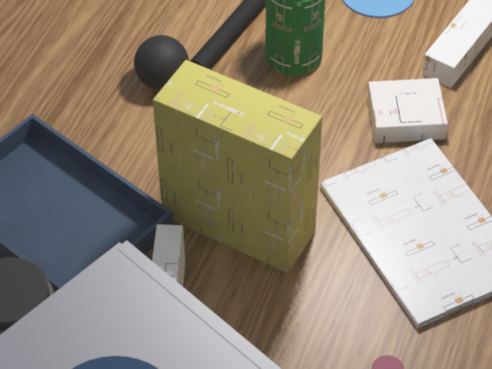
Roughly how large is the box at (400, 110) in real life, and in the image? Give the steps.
Actual span: about 8.7 cm
Edge pixels: (369, 112), (443, 108)
Apparent span = sqrt((443 - 369)^2 + (112 - 108)^2) = 74 px
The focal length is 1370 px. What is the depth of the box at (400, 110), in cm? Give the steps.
Depth = focal length * actual span / apparent span = 1370 * 8.7 / 74 = 161.1 cm
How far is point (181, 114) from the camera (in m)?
1.394
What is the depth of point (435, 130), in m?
1.608
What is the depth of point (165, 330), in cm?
119.4
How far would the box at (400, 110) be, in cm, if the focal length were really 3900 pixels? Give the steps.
Depth = focal length * actual span / apparent span = 3900 * 8.7 / 74 = 458.5 cm
